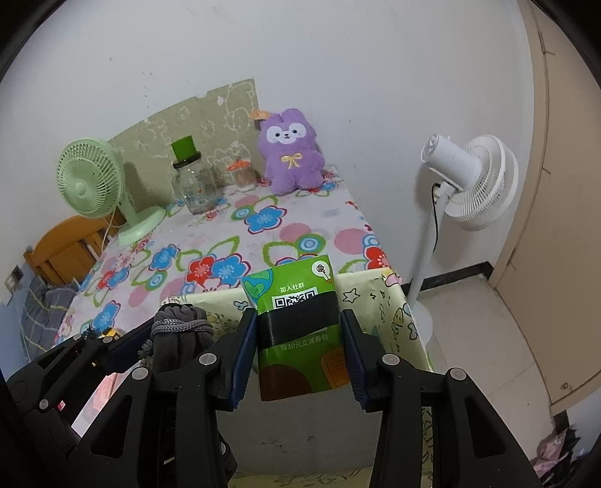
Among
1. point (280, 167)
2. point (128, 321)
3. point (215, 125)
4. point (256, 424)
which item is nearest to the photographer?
point (256, 424)

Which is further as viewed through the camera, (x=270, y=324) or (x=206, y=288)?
(x=206, y=288)

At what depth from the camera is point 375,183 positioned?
2.178ft

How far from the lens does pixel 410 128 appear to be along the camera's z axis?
0.55 metres

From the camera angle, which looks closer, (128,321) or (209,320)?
(209,320)

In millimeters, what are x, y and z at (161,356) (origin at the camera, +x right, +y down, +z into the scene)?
(-72, 52, 98)

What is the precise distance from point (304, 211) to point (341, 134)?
30.0 centimetres

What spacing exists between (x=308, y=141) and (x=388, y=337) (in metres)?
0.46

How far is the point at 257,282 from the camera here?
122mm

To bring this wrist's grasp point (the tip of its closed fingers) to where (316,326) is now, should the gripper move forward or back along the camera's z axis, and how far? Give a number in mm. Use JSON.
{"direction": "back", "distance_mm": 23}

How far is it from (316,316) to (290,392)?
40mm

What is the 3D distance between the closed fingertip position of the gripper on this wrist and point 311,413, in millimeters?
109

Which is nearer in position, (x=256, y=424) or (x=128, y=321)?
(x=256, y=424)

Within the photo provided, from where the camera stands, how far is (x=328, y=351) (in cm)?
10.1

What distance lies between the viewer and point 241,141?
1.822 feet

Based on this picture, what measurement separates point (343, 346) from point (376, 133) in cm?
63.6

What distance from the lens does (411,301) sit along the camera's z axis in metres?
0.92

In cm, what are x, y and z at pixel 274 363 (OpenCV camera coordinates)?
(-1.1, 5.0, 10.1)

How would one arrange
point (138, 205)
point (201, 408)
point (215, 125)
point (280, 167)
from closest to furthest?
point (201, 408)
point (280, 167)
point (215, 125)
point (138, 205)

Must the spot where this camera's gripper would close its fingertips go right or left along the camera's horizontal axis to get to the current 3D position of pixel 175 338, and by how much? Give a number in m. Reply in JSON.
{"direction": "left", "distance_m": 0.067}

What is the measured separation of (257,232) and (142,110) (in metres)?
0.52

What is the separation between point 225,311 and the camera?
181 millimetres

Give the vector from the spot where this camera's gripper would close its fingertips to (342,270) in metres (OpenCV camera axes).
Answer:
(0.058, -0.019, 0.176)

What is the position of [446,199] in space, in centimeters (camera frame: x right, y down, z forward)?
(40.8, -16.0, 52.8)

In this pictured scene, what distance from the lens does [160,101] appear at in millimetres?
435

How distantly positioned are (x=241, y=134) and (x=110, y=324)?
54.1 cm

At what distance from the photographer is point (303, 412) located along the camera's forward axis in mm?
172
